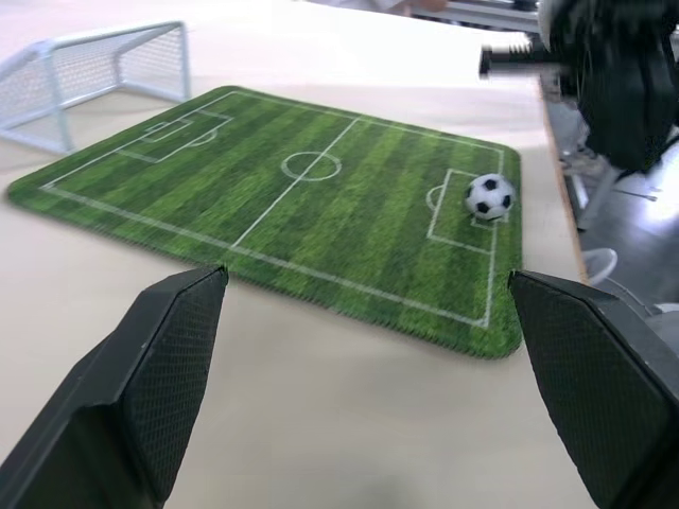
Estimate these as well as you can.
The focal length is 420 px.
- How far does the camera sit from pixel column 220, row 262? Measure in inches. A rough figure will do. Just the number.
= 7
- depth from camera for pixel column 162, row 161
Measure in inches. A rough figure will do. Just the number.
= 9
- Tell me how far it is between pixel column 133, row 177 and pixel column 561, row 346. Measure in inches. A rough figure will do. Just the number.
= 8
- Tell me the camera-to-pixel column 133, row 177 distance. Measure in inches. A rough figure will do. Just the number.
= 9
